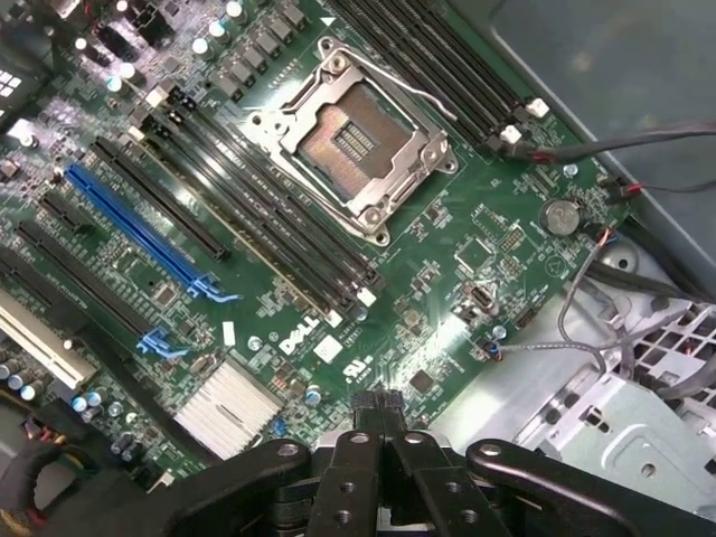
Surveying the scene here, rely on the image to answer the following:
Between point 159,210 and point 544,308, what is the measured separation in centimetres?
22.6

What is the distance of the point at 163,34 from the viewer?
0.236m

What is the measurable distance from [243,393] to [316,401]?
0.040 m

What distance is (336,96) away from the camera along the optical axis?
0.777ft

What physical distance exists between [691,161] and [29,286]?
1.125 ft

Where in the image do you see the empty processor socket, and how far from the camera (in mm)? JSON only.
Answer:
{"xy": [352, 140], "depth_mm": 243}

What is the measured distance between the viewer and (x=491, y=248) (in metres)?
0.253

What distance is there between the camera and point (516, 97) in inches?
9.51

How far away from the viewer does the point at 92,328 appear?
0.774 ft

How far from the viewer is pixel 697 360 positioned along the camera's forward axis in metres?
0.226

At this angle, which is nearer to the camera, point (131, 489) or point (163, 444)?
point (131, 489)

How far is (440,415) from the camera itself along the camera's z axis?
0.276 metres

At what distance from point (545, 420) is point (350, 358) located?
13.2 cm

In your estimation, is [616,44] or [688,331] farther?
[688,331]

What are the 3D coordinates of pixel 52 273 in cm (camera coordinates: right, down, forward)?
(-17.0, 0.0, 24.4)

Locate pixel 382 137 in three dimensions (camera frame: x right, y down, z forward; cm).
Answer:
(1.4, -7.5, 24.2)

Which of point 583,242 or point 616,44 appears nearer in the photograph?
point 616,44

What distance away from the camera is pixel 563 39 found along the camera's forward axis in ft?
0.670
